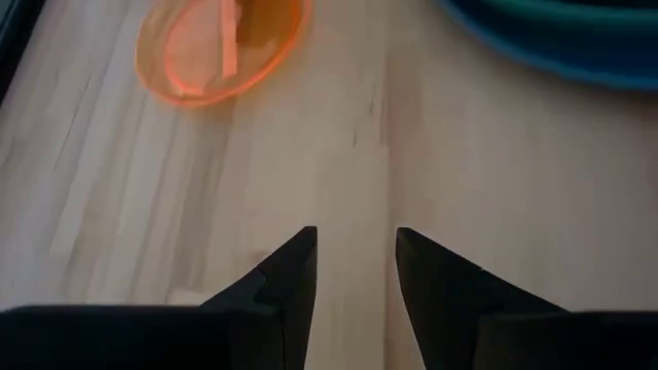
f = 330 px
**which way would the orange plate at (213, 42) have to go, left or right, to be in the middle of the frame horizontally?**
right

**With the gripper held fixed, is a leftward move what the dark teal medium plate at (604, 58) needs to line up with it? Write 1 for yes and 0 for no.**
1

**Imagine the robot picked up the dark teal medium plate at (604, 58) and placed it at the orange plate at (213, 42). Would it have moved the object closer to the camera or farther from the camera?**
farther

